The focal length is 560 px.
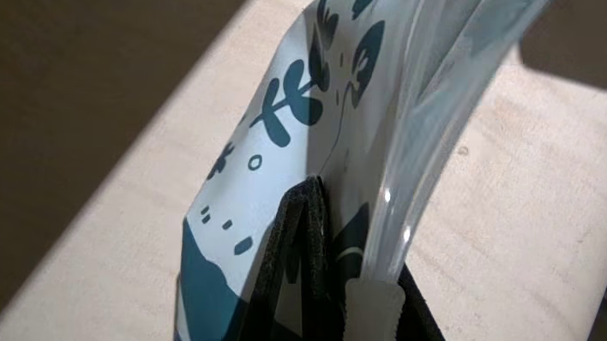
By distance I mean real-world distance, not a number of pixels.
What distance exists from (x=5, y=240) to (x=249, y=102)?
0.360 feet

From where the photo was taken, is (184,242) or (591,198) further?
(591,198)

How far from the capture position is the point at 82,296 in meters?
0.19

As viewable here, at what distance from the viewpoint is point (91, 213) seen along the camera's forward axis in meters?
0.21

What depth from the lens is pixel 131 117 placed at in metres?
0.22

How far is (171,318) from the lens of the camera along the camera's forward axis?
196 millimetres

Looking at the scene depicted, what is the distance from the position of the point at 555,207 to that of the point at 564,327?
51mm

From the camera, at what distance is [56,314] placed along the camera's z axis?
189 mm

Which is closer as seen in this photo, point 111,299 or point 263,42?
point 111,299

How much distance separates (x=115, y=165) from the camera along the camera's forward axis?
0.21 meters

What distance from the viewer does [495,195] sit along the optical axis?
0.24 metres

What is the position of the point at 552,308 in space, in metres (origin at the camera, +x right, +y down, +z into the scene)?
(0.101, 0.056, 0.227)

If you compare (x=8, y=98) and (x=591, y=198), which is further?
(x=591, y=198)

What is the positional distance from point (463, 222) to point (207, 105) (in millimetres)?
117

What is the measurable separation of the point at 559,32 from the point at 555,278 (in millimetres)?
123

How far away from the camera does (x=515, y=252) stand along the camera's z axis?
0.23 m

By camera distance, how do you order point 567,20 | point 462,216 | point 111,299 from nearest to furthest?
point 111,299 → point 462,216 → point 567,20

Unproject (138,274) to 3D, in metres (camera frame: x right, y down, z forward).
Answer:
(-0.061, 0.039, 0.200)

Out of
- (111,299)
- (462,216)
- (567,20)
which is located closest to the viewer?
(111,299)

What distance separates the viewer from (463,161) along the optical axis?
244mm

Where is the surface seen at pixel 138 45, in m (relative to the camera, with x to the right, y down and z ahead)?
(-0.070, -0.052, 0.237)

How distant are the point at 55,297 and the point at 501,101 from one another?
205 millimetres

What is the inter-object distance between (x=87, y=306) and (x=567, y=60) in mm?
241
